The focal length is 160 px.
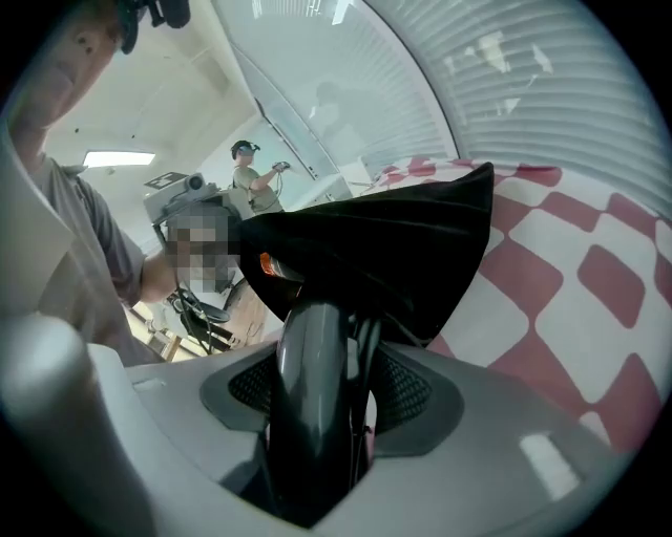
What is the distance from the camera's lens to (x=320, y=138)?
3.343ft

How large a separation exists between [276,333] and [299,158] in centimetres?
323.1

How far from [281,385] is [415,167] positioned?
54.2 centimetres

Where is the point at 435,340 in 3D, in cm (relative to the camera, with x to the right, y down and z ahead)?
(9.1, 6.9, 12.1)

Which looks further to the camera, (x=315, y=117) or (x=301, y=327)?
(x=315, y=117)

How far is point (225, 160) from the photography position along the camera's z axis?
2.245m

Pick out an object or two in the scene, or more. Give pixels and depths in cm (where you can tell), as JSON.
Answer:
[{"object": "bag", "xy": [399, 252]}, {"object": "handle", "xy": [310, 388], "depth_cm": 6.0}]

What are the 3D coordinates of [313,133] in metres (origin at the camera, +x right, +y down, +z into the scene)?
(-0.172, -1.045, 1.046)

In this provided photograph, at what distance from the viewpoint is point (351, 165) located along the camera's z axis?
656 mm

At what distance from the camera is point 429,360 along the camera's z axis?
0.057 m

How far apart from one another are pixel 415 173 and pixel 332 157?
1.005 m

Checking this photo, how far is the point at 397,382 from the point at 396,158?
699 mm

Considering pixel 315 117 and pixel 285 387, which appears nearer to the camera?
pixel 285 387

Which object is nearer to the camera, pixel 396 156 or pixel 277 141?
pixel 396 156

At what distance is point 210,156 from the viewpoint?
2120mm

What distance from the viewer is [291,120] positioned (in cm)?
115.2

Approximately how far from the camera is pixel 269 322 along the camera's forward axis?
309 millimetres

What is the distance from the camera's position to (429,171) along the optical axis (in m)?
0.333
